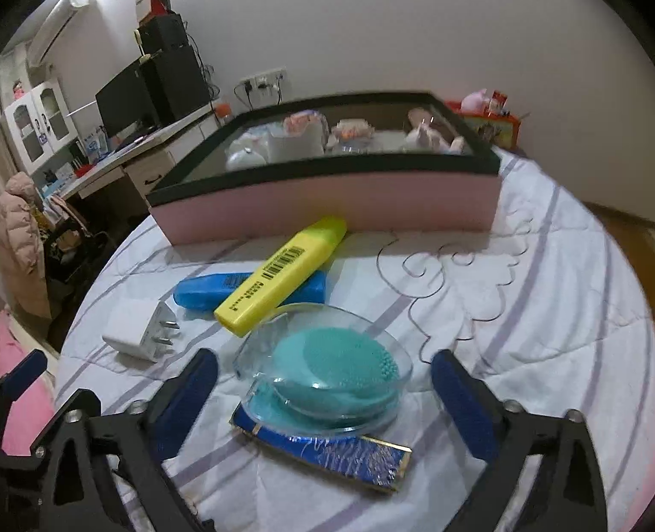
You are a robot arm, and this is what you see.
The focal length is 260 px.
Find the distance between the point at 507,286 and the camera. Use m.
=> 0.132
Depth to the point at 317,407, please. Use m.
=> 0.084
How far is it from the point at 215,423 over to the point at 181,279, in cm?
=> 12.1
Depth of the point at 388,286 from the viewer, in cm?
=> 15.0
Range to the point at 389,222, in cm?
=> 17.9
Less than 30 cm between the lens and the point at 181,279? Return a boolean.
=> true
